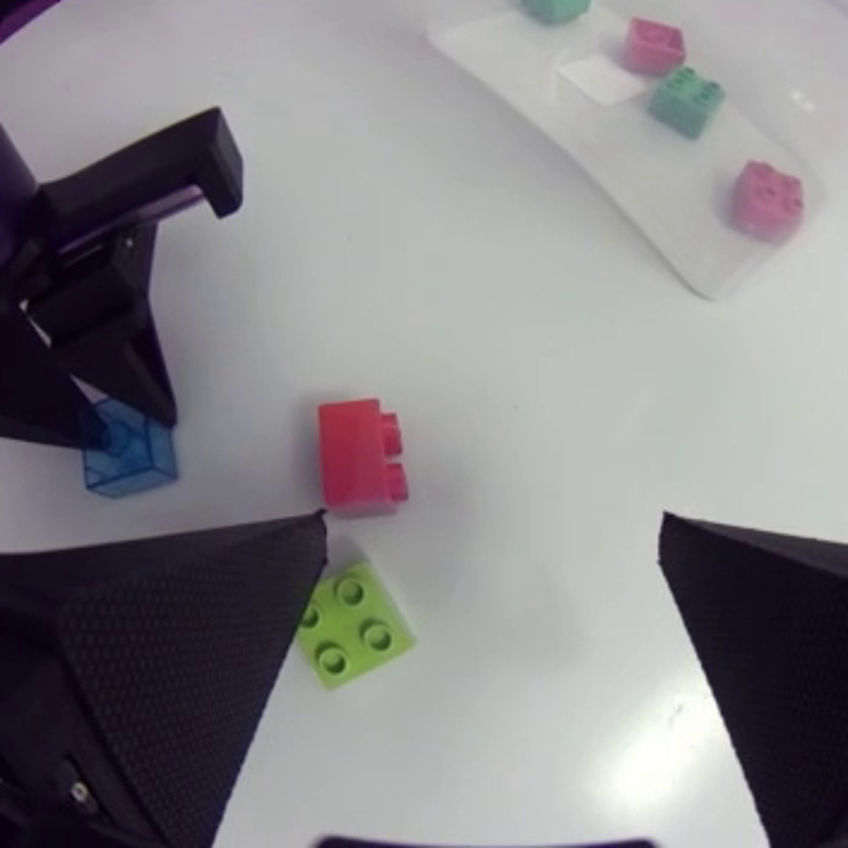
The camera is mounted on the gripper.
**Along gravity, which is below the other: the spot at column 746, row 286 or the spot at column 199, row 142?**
the spot at column 746, row 286

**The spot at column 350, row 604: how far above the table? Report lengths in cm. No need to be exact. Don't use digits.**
two centimetres

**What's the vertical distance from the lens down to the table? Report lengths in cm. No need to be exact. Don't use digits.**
nineteen centimetres

